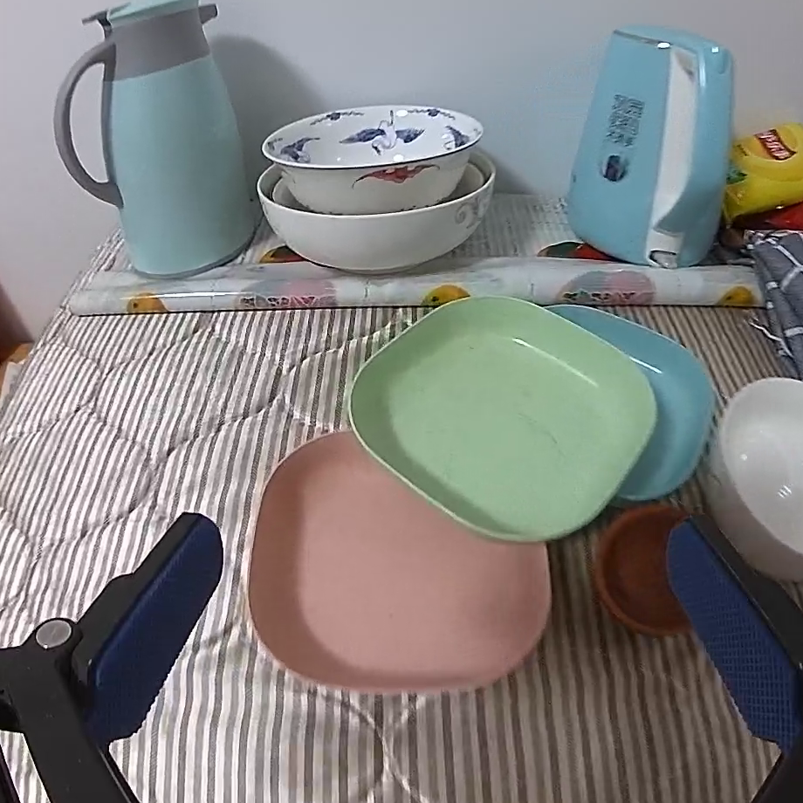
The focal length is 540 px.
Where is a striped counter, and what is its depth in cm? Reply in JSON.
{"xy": [245, 799], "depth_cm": 17.4}
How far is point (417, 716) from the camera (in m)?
0.212
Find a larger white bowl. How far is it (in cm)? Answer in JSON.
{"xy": [376, 227], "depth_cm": 35.5}
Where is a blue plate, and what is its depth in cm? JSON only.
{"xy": [673, 397], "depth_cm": 33.8}
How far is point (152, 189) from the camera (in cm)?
37.5
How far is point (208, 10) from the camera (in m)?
0.350
